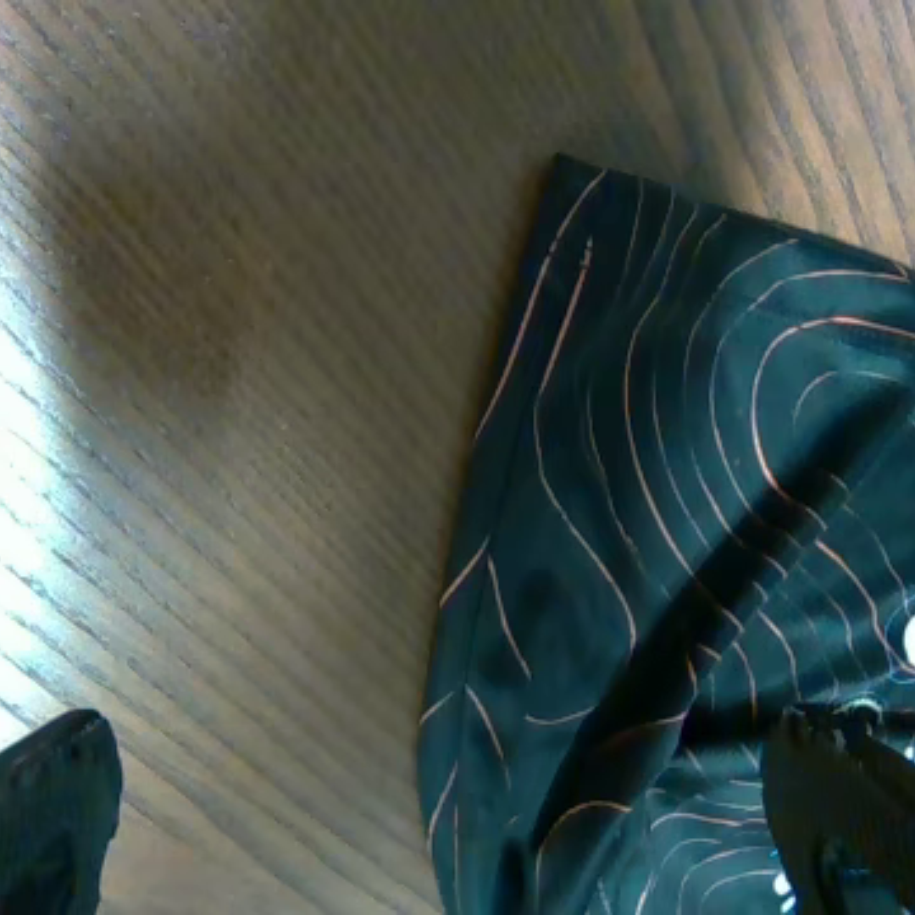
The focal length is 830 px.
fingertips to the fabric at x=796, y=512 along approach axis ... 12.3cm.
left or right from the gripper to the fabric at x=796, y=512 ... Right.
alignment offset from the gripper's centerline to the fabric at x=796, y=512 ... Right 9.6cm, then down 3.9cm.
